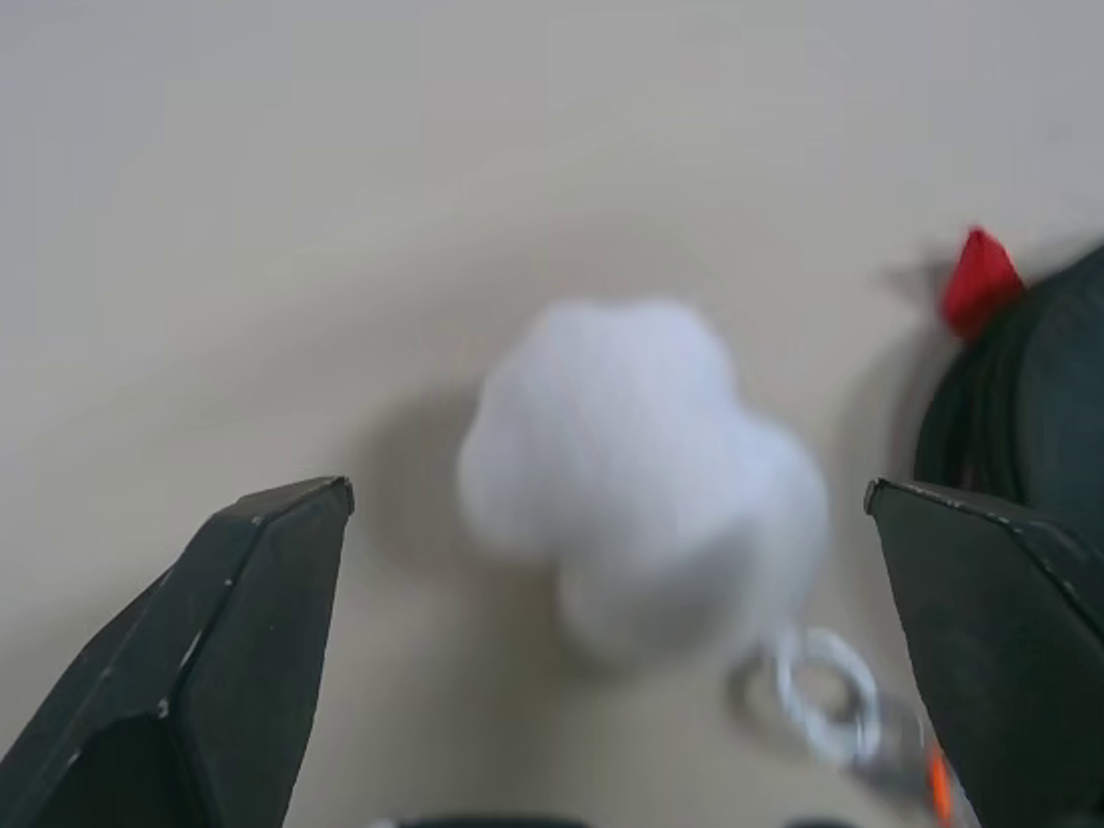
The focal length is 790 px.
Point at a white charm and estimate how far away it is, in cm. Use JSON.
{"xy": [642, 474], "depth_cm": 11.6}
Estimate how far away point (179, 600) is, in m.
0.066
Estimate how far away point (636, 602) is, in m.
0.123
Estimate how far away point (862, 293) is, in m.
0.194
